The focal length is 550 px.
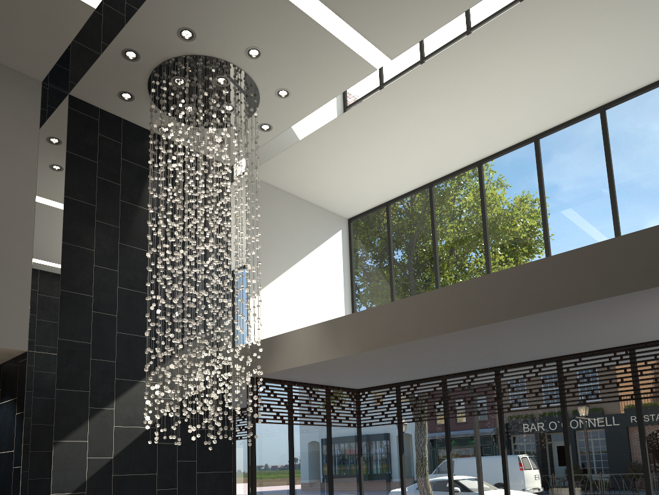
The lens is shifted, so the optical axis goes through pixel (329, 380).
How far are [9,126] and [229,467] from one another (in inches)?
185

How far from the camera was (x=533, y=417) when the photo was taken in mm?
7386

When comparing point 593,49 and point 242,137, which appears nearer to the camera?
point 593,49

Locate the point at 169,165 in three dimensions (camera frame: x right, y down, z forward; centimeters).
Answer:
(-185, -249, 643)

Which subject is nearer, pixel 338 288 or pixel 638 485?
pixel 638 485

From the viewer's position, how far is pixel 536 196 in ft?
25.1

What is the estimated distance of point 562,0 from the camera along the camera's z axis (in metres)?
5.47

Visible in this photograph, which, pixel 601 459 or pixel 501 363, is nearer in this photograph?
pixel 601 459

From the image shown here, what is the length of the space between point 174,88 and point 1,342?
325 cm

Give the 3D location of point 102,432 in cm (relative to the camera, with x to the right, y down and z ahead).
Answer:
(-258, 59, 631)

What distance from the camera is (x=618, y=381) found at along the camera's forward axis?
6620 millimetres

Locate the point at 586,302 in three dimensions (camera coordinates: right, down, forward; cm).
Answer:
(221, -67, 477)

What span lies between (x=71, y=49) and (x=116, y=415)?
3955 millimetres

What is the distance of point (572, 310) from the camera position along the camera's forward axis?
4.99m

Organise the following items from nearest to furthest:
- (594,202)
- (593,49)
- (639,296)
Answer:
(639,296) < (593,49) < (594,202)

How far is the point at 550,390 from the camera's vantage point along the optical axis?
7.18m

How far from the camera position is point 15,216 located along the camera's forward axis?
5935 millimetres

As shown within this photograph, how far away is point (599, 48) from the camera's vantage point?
6.12 meters

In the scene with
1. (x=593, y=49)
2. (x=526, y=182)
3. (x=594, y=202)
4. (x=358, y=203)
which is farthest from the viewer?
(x=358, y=203)

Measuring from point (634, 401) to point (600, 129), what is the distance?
138 inches

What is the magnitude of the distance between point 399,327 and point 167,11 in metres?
3.91

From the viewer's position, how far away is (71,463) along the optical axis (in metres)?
6.01

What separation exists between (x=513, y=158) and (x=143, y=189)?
513cm
